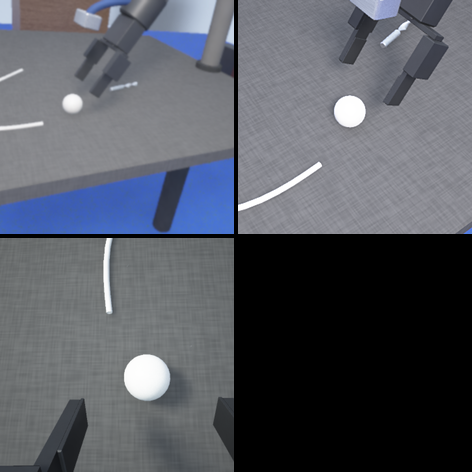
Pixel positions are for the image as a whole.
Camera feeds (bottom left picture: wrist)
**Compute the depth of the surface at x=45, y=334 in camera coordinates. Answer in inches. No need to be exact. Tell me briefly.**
Looks like 8 inches.

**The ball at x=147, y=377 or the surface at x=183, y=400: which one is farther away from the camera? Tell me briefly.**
That's the surface at x=183, y=400.

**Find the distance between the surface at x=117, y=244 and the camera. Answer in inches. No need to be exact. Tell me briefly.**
I'd say 8 inches.

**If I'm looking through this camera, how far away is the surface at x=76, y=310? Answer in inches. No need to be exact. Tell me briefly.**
Somewhere near 8 inches.

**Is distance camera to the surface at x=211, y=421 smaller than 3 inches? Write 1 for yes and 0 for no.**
0

